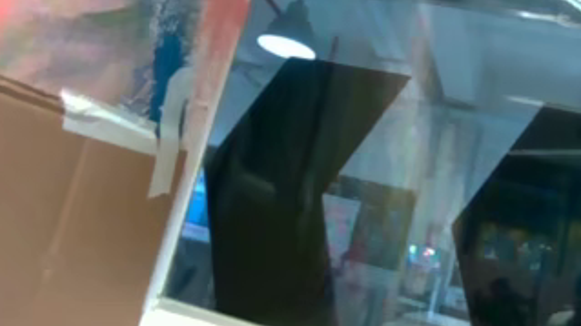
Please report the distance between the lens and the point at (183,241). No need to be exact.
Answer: ~96 centimeters
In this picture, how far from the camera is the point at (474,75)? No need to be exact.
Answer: ~88 centimeters
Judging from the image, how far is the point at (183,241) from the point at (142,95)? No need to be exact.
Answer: ~26 centimeters
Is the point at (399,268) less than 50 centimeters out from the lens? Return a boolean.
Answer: False
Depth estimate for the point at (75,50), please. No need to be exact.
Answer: ~70 centimeters
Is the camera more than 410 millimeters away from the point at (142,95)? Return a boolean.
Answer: True
